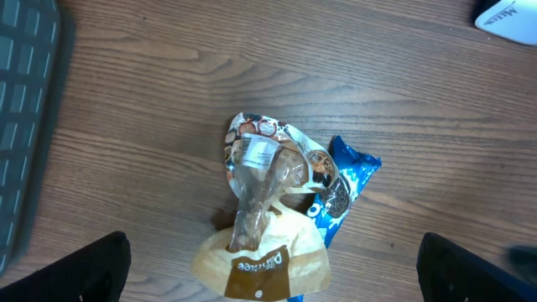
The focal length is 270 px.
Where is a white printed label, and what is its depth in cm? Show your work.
Location: (260, 146)
Opposite edges: (255, 168), (261, 136)
Apparent span = √((261 − 255)² + (168 − 136)²) = 33 px
Physical span ≈ 3.5 cm
Distance = focal length × physical span ÷ apparent span = 270 × 3.5 ÷ 33 = 28.6 cm
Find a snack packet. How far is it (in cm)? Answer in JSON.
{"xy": [260, 262], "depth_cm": 28.8}
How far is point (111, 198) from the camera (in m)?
0.333
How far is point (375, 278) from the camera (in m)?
0.346
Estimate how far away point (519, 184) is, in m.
0.338
